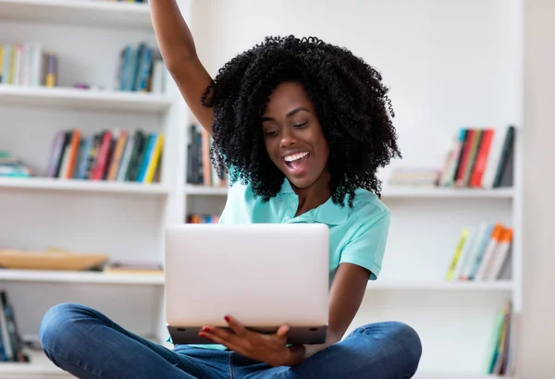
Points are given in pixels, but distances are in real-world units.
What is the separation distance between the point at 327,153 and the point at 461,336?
1851mm

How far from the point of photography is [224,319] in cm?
137

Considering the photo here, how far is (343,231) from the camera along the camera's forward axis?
5.65 ft

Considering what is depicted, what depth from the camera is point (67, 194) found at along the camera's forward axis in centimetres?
334

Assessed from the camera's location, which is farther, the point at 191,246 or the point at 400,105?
the point at 400,105

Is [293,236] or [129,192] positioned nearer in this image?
[293,236]

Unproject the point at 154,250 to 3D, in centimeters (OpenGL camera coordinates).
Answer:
(-51, -25, -336)

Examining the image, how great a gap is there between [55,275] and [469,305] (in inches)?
66.3

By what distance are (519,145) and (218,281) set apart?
214cm

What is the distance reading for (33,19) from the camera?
3.30m

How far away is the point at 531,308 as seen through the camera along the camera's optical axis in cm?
327

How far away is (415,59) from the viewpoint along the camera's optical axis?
134 inches

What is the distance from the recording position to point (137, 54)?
3.20 metres

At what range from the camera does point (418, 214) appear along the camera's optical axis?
3373 millimetres

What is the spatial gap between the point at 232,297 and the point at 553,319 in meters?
2.30

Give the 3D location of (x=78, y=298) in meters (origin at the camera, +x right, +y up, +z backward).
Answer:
(-0.82, -0.45, -3.30)

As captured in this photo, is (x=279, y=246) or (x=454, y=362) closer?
(x=279, y=246)

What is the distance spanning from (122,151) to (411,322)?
54.2 inches

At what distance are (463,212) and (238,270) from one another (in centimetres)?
219

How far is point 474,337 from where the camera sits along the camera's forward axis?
3361 mm

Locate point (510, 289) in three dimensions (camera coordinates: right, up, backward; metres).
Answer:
(0.94, -0.40, -3.24)
